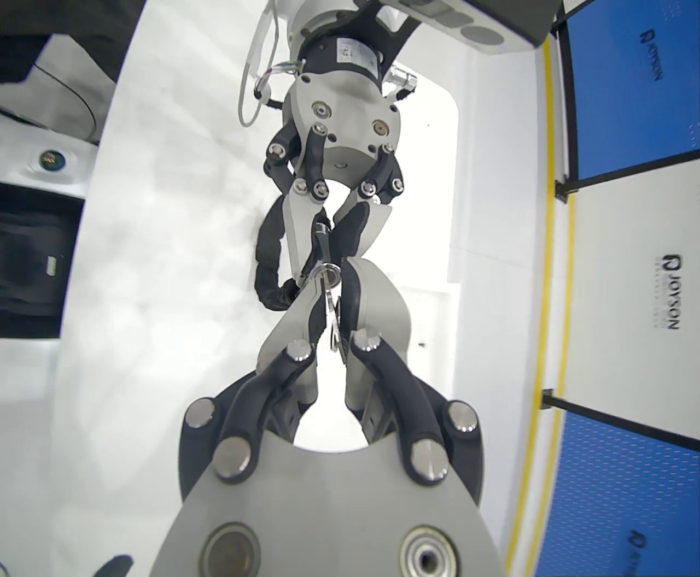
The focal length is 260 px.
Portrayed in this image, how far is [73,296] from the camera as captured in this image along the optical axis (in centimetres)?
29.6

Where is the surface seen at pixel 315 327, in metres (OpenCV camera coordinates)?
(-0.011, 0.020, 0.108)

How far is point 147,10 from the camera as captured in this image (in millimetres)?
326

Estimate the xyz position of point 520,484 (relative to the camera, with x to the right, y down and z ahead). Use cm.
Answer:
(122.6, 140.3, 163.8)

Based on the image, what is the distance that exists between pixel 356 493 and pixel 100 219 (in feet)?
1.352

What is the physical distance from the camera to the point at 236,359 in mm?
373

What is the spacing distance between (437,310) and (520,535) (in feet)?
7.804

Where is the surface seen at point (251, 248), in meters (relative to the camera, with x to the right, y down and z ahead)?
(-0.133, -0.044, 0.383)

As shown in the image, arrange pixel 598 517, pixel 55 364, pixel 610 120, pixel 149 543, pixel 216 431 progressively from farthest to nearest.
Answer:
pixel 610 120
pixel 598 517
pixel 149 543
pixel 55 364
pixel 216 431

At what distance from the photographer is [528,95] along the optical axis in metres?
1.744

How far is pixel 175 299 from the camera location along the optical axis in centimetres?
34.3

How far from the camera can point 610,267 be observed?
167.9 centimetres

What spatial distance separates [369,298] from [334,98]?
0.137 m

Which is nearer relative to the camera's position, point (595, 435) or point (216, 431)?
point (216, 431)

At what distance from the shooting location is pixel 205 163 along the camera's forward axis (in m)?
0.359

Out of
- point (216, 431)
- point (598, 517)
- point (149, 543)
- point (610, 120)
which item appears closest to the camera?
point (216, 431)

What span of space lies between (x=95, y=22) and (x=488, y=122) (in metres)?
1.811

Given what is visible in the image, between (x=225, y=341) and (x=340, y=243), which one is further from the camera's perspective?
(x=225, y=341)

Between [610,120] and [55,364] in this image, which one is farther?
[610,120]

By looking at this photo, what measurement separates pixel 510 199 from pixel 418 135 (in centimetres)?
142.6

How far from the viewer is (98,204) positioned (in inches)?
12.10

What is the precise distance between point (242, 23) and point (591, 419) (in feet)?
8.111

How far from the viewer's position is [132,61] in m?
0.321
